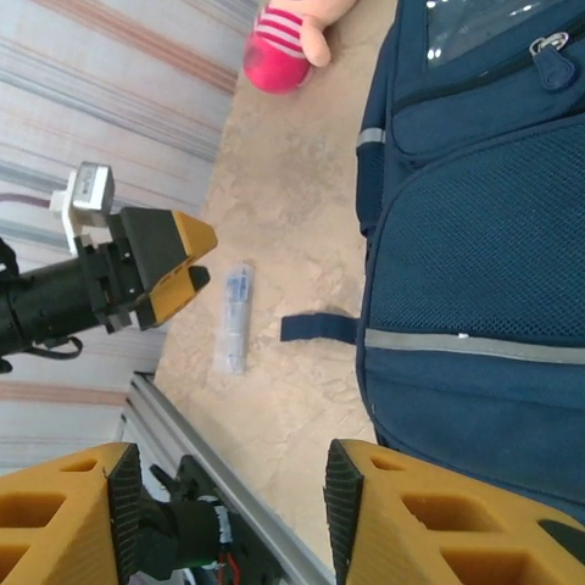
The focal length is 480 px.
The forward offset of the bag at (490, 198) from the gripper's fingertips along the approach axis is 148 millimetres.
Your fingertips get to the zipper at (541, 54) if you move the hand 149 millimetres right, 71 millimetres up and 193 millimetres forward.
Seen from the wrist camera, the bag at (490, 198) is offset from the fingertips by 117 millimetres right.
